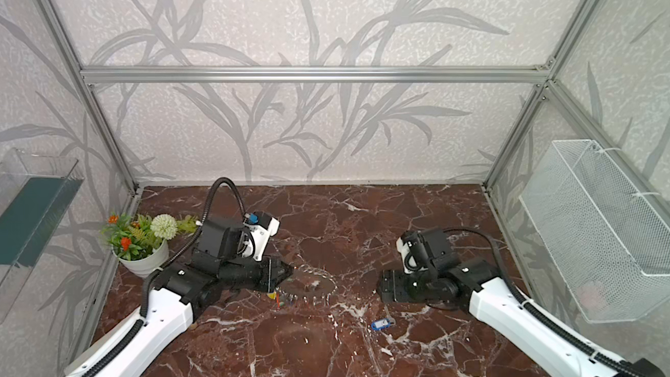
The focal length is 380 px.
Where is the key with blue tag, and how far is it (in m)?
(384, 323), 0.926 m
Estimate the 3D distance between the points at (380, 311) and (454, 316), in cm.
18.3
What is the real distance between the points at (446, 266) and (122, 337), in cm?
50.9
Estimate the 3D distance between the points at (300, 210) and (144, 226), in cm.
46.1
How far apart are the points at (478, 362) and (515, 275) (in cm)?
29.3
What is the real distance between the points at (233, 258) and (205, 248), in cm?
5.2
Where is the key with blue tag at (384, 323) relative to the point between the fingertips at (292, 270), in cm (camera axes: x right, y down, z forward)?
22.6, 15.2, 15.7
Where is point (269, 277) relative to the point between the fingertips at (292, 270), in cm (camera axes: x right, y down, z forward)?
-3.9, -0.3, -10.2
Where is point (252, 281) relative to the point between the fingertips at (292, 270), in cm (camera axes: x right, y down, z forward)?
-7.0, 0.7, -9.5
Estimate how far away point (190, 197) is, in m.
1.215
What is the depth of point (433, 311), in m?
0.958
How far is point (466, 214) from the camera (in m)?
1.171
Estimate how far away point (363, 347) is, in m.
0.893
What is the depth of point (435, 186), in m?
1.259
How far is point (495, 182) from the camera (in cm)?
125.2
